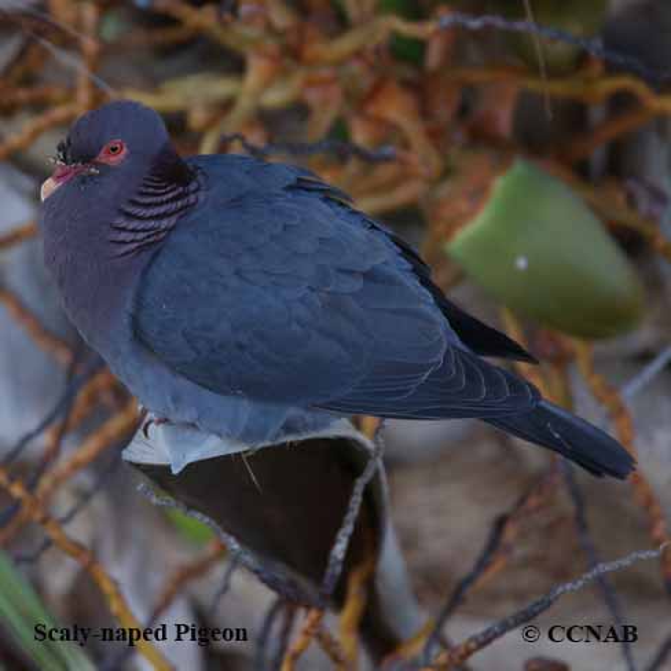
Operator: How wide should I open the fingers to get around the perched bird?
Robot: Around 166 millimeters
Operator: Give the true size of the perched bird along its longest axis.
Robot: Around 335 millimeters
